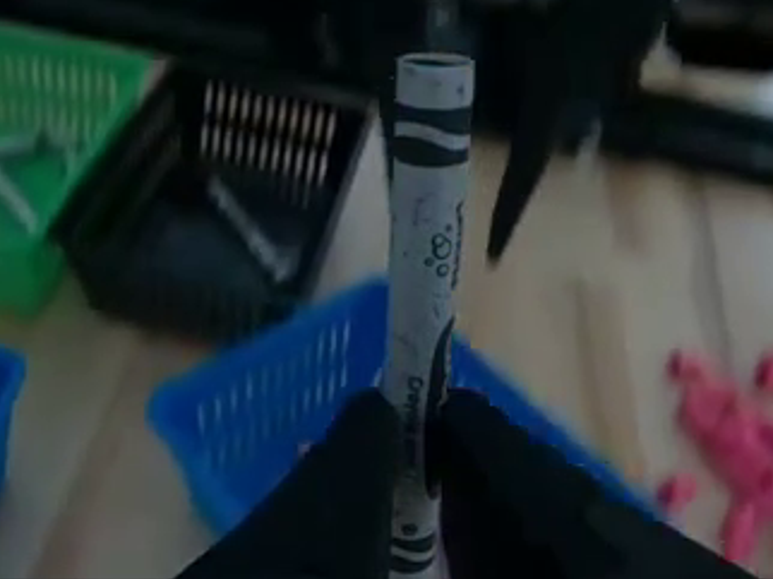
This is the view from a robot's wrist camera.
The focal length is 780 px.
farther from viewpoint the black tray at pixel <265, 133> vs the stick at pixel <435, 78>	black tray
